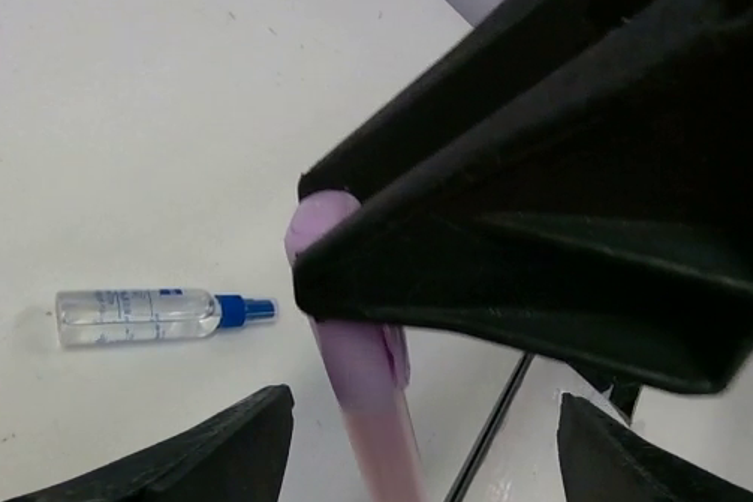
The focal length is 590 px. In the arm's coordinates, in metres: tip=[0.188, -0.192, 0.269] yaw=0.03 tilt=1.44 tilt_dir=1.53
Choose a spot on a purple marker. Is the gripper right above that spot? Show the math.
Purple marker: pixel (363, 355)
Spot straight below the gripper: (420, 405)
Gap right in the image ≈ -0.026 m
Gap up in the image ≈ -0.005 m (as if seen from straight overhead; perspective puts the point's pixel above the landing spot)
Image right, in the arm's axes = (cos(yaw), sin(yaw)) = (cos(0.03), sin(0.03)) = (1.000, 0.030)
Image up, in the arm's axes = (-sin(yaw), cos(yaw)) = (-0.030, 1.000)
Move = gap right × image right + gap up × image up = -0.026 × (1.000, 0.030) + (-0.005) × (-0.030, 1.000) = (-0.026, -0.006) m
New position = tip + move = (0.188, -0.192) + (-0.026, -0.006) = (0.162, -0.198) m
Length of the move = √((-0.026)² + (-0.006)²) = 0.027 m
Lined up (within 0.02 m)? 0.027 ≥ 0.02, so no
